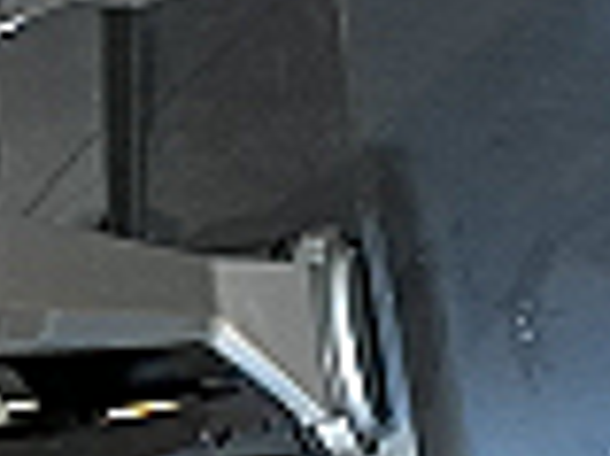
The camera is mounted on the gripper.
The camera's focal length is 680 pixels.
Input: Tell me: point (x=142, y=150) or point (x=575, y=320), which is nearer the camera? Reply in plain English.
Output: Point (x=575, y=320), by the look of it.
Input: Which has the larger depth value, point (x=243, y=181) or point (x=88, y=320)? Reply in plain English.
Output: Point (x=243, y=181) is the farther one.
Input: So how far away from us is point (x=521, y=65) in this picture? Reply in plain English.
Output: Somewhere near 0.421 m.
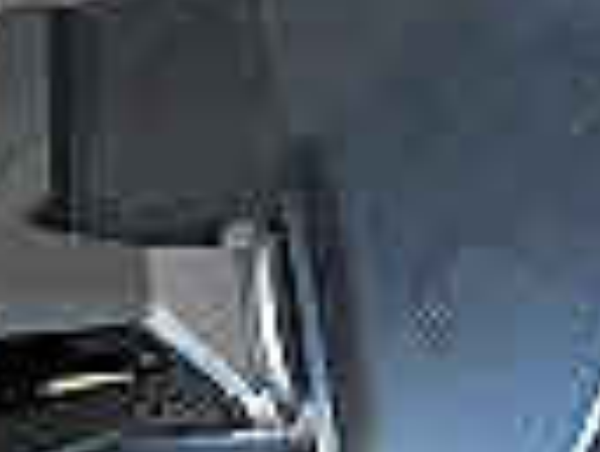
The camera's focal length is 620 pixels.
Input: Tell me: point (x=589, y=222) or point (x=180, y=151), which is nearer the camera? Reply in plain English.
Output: Point (x=589, y=222), by the look of it.
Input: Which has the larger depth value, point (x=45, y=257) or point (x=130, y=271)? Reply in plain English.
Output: Point (x=130, y=271) is the farther one.
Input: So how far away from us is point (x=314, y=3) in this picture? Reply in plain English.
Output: Somewhere near 0.457 m.
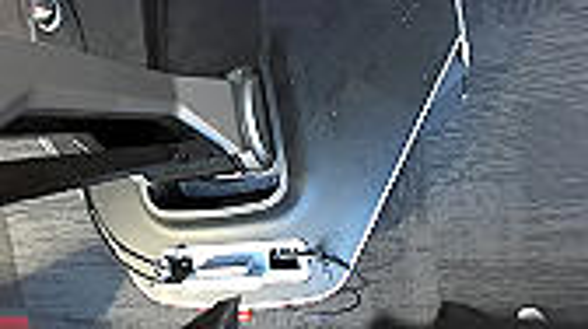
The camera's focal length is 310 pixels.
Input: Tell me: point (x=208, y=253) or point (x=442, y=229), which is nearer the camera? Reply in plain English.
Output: Point (x=208, y=253), by the look of it.
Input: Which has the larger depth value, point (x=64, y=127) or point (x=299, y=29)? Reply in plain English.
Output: Point (x=299, y=29) is the farther one.
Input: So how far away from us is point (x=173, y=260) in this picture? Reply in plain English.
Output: Somewhere near 0.448 m.
